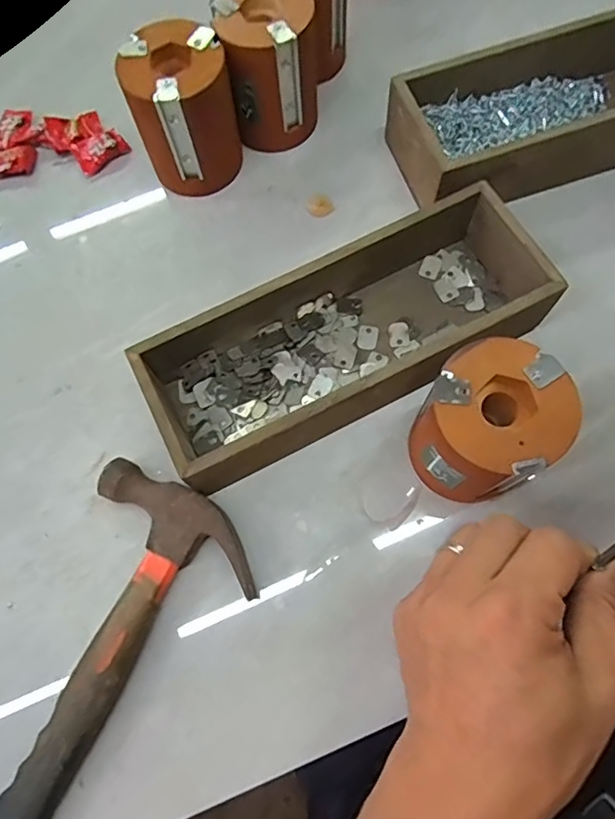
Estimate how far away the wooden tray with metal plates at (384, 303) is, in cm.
38.4
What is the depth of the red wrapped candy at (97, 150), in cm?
47.8
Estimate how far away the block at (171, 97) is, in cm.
43.1
